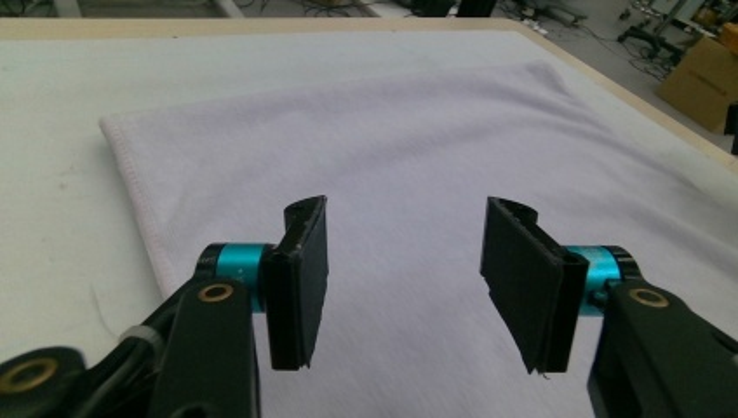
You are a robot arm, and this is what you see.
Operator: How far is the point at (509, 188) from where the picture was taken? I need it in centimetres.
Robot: 24.0
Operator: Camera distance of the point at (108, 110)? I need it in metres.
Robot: 0.203
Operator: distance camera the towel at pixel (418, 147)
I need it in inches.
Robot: 9.8
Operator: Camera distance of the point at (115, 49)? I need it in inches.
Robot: 9.6
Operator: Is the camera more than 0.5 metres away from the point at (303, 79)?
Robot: nope
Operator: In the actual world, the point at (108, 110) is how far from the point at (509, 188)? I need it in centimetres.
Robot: 23.7
